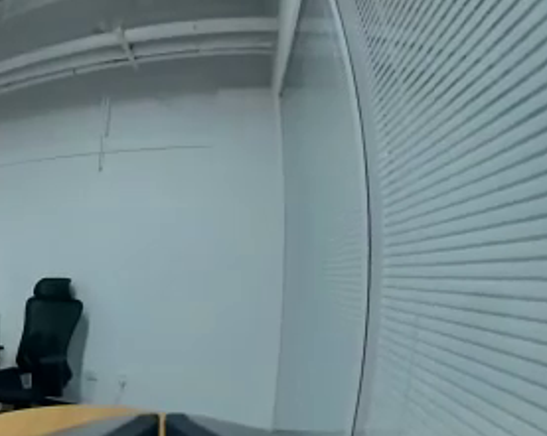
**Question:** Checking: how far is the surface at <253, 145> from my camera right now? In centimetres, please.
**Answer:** It's roughly 217.0 centimetres from the lens.

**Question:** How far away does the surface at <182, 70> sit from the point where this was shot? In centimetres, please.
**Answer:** Depth: 224.7 centimetres.

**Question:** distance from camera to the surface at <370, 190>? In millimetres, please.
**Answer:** The camera is 763 millimetres from the surface at <370, 190>.

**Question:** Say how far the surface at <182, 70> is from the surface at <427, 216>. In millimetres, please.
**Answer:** ~2262 millimetres

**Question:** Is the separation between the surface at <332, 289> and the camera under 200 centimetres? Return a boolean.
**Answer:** true

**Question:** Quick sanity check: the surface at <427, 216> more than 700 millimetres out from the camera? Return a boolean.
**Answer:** false

